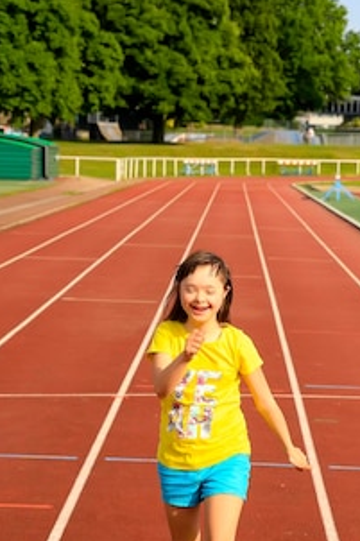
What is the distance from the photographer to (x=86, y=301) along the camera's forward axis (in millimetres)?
16267

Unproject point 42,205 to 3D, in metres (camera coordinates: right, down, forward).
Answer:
(-3.87, -1.83, 34.39)

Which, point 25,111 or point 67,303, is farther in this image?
point 25,111

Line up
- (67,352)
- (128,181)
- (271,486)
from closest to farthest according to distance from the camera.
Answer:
(271,486), (67,352), (128,181)

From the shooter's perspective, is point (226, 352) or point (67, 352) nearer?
point (226, 352)

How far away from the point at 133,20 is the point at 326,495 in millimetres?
75327

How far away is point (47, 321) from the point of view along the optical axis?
14559mm

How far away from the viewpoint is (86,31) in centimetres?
7680

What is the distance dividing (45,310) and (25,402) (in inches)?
208

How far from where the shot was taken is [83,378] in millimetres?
11138

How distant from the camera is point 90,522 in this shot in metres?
6.89

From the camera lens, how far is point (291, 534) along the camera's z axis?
22.0ft

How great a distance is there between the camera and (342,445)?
884cm

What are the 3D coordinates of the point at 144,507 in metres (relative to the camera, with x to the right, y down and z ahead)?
(-0.21, 1.41, 7.19)

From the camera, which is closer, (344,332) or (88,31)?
(344,332)

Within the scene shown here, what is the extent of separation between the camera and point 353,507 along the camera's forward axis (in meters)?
7.27

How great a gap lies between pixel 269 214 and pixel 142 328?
21760 millimetres

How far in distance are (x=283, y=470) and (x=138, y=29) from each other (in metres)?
73.9

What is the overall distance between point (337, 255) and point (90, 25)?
55087 millimetres

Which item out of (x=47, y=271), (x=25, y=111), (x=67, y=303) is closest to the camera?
(x=67, y=303)

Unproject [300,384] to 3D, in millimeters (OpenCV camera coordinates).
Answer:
(1100, 1042, 11115)

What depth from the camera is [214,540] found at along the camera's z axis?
4588 mm

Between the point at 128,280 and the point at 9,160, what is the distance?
97.6 ft
